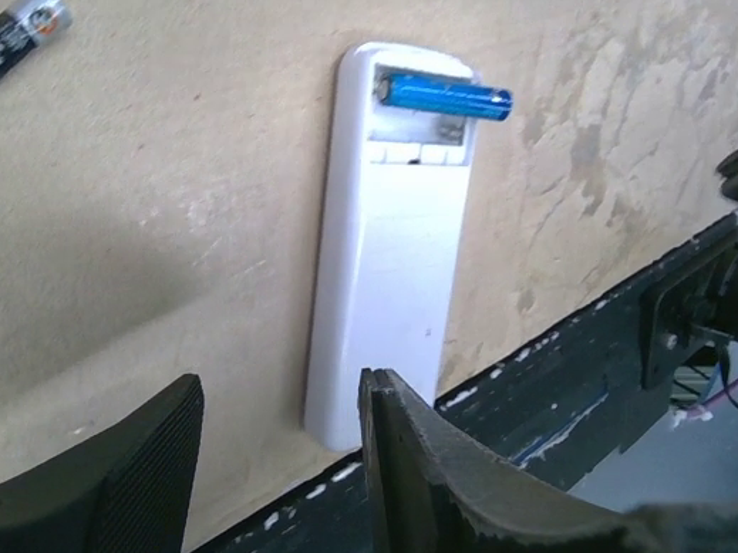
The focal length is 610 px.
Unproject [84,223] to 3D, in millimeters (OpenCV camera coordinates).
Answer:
(-71, -13, 146)

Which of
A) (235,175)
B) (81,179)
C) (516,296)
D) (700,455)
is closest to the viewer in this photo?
(81,179)

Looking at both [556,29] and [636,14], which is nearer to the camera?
[556,29]

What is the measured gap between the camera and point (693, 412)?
0.471 metres

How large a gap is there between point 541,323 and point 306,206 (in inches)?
6.51

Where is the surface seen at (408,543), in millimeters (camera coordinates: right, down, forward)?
(6, 42, 95)

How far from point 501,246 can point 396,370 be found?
0.279 ft

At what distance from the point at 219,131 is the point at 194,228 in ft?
0.090

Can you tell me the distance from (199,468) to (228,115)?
0.110 metres

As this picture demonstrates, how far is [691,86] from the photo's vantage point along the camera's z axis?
0.349 metres

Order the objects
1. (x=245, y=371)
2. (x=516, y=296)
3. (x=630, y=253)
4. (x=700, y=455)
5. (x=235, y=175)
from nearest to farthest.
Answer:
(x=235, y=175) → (x=245, y=371) → (x=516, y=296) → (x=630, y=253) → (x=700, y=455)

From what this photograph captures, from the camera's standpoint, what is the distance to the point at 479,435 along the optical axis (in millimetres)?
292

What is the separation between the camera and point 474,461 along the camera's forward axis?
0.091 metres

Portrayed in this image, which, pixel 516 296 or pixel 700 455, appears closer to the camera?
pixel 516 296

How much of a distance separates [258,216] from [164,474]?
9.1cm

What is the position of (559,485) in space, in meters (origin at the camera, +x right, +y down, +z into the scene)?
(0.108, 0.120, 0.357)

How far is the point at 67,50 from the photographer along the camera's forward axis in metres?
0.133

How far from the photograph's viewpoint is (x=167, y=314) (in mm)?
168

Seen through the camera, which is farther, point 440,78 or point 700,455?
point 700,455

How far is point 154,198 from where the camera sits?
157 millimetres

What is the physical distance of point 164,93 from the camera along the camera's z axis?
151 millimetres

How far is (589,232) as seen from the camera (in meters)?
0.318
